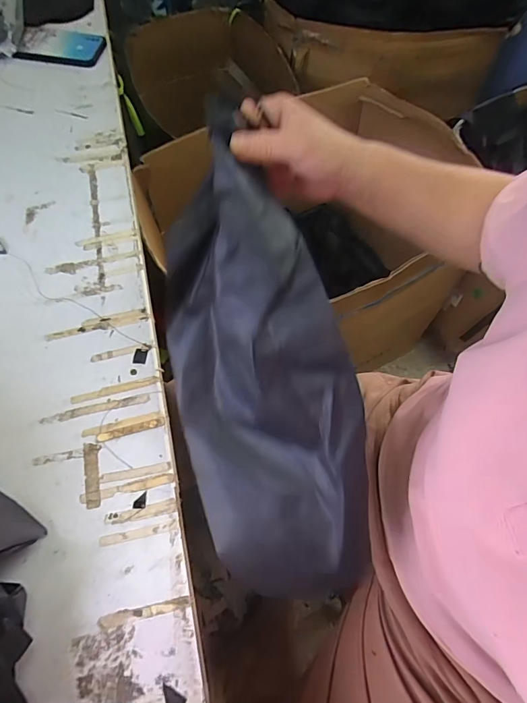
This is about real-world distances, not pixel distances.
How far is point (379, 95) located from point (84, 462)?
104.1 centimetres

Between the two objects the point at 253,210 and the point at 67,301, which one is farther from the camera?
the point at 67,301

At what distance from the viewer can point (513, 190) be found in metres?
0.360

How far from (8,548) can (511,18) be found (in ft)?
5.408

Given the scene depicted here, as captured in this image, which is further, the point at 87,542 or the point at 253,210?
the point at 87,542

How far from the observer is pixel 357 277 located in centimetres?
128.9

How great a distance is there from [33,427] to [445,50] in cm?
143.8

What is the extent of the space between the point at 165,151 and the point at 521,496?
2.801ft

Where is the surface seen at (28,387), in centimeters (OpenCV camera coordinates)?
(-27.5, 4.2, 48.6)

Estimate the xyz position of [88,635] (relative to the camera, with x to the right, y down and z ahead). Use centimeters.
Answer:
(-16.2, 26.2, 38.3)

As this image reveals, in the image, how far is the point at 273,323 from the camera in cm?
33.6

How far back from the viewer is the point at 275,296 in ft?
1.092

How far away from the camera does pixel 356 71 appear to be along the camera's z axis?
1171 mm

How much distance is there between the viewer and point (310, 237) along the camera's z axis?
1.140 metres

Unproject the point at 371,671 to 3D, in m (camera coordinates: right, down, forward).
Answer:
(0.118, 0.348, 0.452)

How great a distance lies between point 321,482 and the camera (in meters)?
0.366

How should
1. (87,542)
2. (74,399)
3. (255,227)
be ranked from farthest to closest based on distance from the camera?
(74,399)
(87,542)
(255,227)

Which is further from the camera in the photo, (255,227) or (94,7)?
(94,7)

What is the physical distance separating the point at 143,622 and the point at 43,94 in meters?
0.783

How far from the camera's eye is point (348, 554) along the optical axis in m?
0.356

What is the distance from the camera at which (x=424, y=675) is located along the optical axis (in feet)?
1.393

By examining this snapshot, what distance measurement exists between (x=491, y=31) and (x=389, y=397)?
4.187ft

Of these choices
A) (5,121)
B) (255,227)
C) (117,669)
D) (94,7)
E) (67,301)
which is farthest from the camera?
(94,7)
